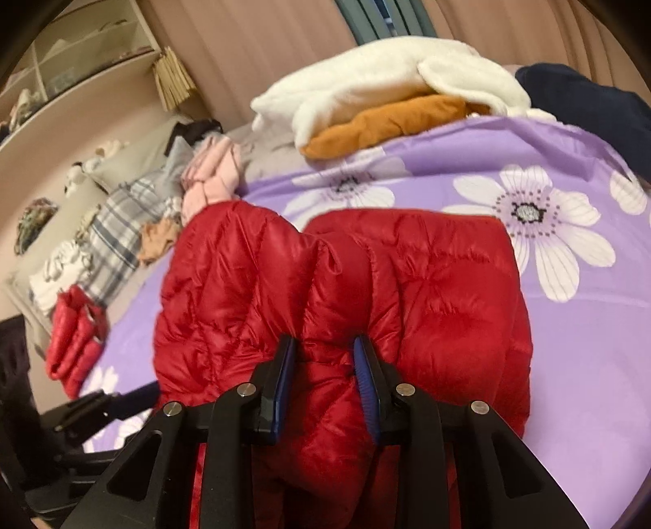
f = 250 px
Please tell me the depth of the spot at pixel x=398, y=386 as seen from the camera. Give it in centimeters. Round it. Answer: 8
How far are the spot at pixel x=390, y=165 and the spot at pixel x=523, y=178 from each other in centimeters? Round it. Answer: 18
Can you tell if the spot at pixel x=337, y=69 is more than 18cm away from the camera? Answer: Yes
